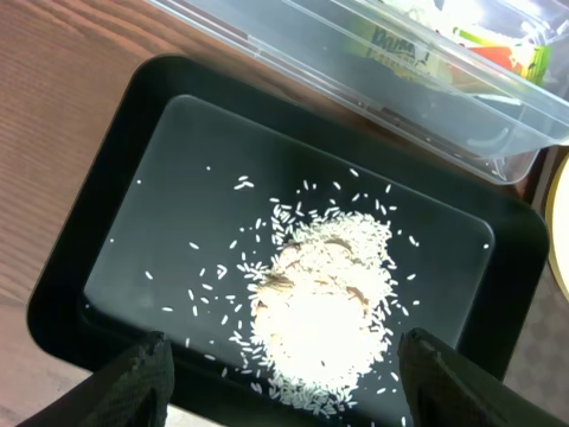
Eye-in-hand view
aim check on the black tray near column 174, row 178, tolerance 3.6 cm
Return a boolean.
false
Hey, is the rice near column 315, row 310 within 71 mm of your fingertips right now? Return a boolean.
false
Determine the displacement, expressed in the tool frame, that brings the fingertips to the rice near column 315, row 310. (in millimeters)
It's 23 mm right, 97 mm down and 131 mm forward in the gripper's frame.
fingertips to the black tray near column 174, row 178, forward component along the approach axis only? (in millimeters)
About 172 mm along the axis.
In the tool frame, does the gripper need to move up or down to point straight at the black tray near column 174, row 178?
Go down.
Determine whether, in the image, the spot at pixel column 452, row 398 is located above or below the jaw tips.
In the image, the spot at pixel column 452, row 398 is below the jaw tips.
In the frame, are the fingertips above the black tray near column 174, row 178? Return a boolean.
False.
